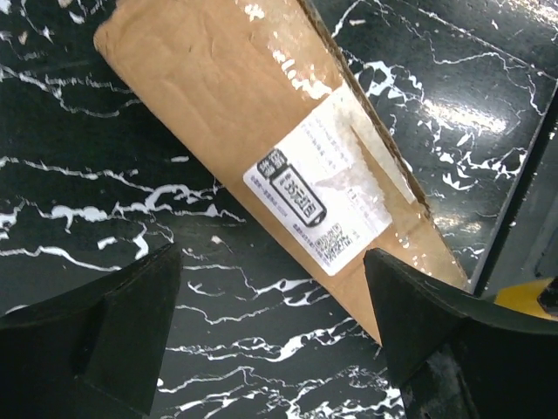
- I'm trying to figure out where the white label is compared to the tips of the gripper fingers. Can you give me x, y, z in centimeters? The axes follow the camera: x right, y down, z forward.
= (1.8, -3.4, 1.1)
